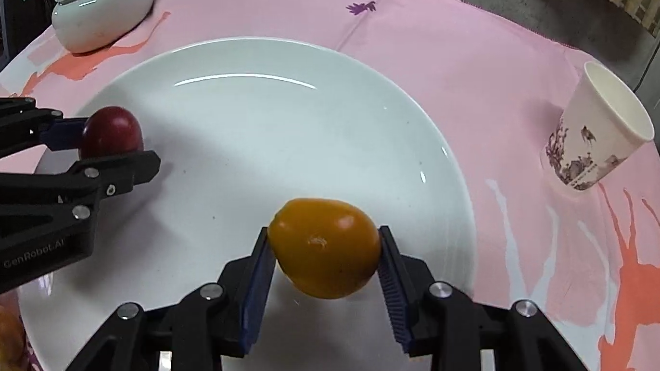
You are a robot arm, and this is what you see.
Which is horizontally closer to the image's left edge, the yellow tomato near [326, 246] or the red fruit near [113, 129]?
The red fruit
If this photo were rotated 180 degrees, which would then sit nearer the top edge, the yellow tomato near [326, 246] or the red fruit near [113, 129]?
The yellow tomato
